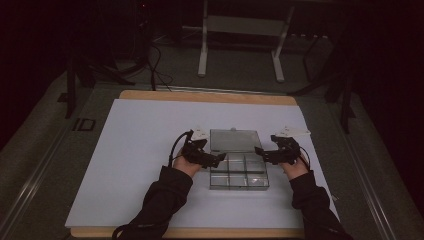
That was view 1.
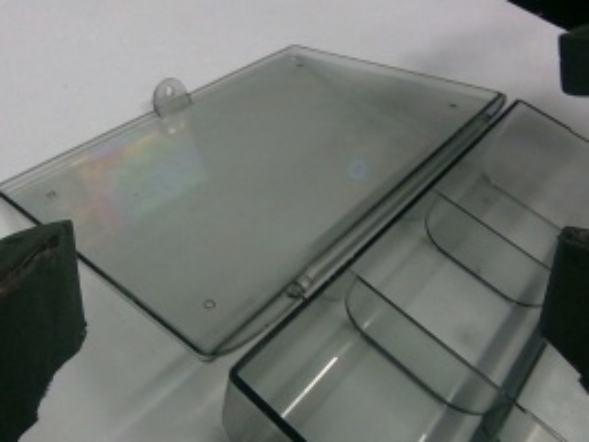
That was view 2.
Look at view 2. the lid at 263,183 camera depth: 22 centimeters
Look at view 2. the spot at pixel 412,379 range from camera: 17 centimeters
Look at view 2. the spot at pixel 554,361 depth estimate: 19 centimeters
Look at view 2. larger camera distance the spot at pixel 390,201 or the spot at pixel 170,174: the spot at pixel 170,174
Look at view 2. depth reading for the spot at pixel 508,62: 34 centimeters
